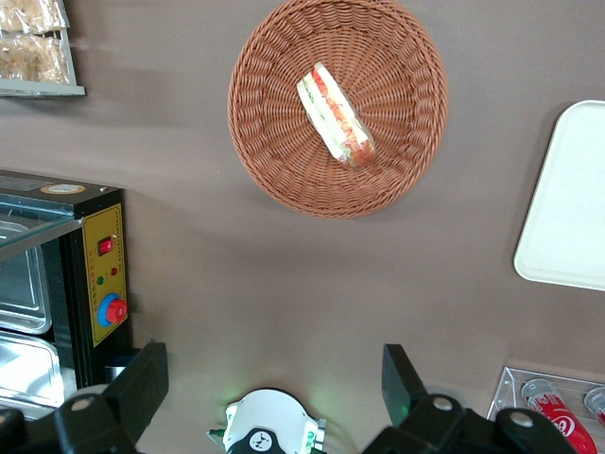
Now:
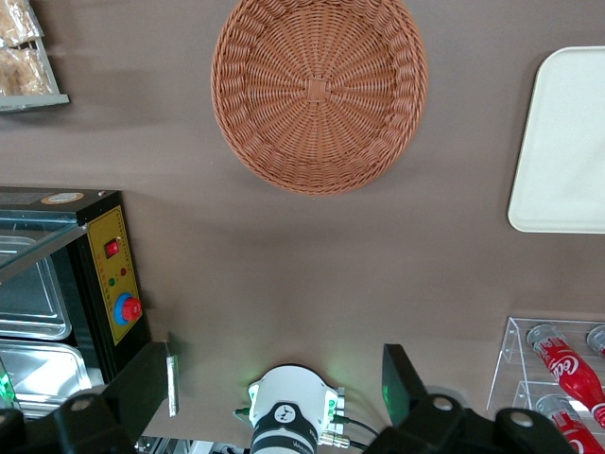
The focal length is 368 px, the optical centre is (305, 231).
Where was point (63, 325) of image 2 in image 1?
[43, 320]
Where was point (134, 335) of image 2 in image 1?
[116, 338]
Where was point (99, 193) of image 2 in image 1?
[101, 188]
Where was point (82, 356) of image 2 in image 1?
[58, 354]
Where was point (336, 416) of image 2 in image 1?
[313, 449]
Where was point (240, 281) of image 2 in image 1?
[232, 295]
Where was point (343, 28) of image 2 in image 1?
[367, 55]
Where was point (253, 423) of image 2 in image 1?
[227, 447]
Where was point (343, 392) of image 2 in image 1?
[324, 425]
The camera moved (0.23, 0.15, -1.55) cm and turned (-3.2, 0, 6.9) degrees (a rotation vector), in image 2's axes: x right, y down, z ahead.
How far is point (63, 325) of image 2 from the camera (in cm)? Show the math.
Same point in image 1: (43, 320)
Lens distortion: small
Corrected for the turn = (43, 320) rotated by (3.2, 0, -6.9) degrees = (58, 329)
Shift in x = 58 − 63 = -5 px, too small to triangulate
Depth ≈ 62.3 cm
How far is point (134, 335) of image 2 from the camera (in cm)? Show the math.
Same point in image 1: (116, 338)
Lens distortion: small
Corrected for the turn = (116, 338) rotated by (3.2, 0, -6.9) degrees = (132, 338)
Shift in y = 338 − 335 = 3 px, too small to triangulate
Depth ≈ 70.4 cm
